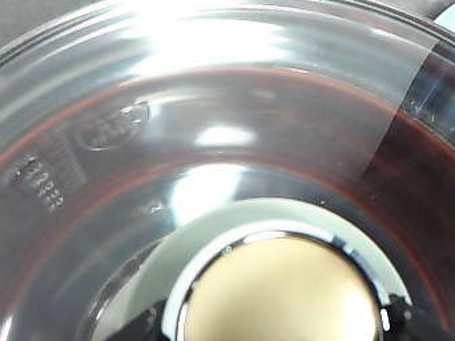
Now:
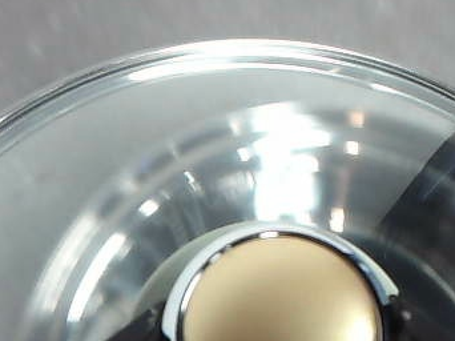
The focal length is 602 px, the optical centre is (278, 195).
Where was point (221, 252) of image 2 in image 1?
moved
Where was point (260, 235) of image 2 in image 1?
moved
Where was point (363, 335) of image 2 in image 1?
moved
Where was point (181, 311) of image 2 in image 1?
moved
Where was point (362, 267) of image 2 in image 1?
moved
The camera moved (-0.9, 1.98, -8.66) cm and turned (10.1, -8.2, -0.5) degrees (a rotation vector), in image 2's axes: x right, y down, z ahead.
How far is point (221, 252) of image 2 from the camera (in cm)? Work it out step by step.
In image 1: it moved, so can't triangulate
Depth by eye: about 11.3 cm
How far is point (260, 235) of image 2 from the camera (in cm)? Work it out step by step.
In image 1: it moved, so can't triangulate
Depth by eye: about 11.4 cm
